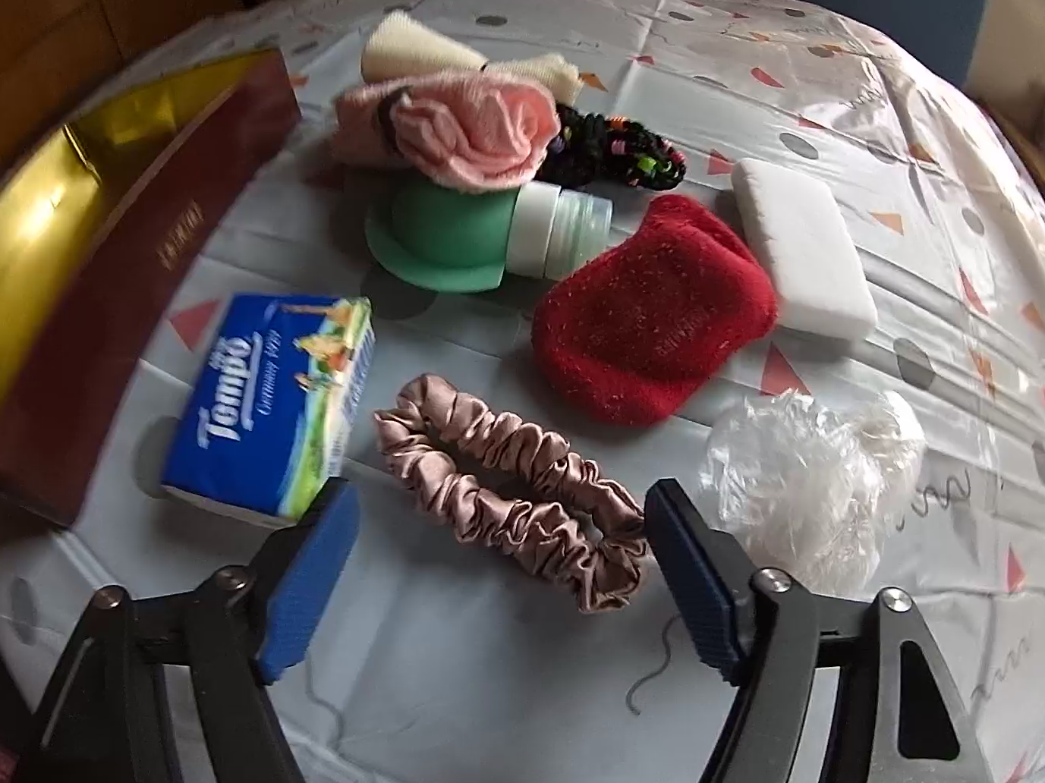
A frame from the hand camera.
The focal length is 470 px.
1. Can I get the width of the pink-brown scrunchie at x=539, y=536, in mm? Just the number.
35
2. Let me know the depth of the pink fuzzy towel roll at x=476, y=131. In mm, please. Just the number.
137
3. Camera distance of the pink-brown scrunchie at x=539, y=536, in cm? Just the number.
11.4
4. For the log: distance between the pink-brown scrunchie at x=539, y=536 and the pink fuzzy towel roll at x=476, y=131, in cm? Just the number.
12.2
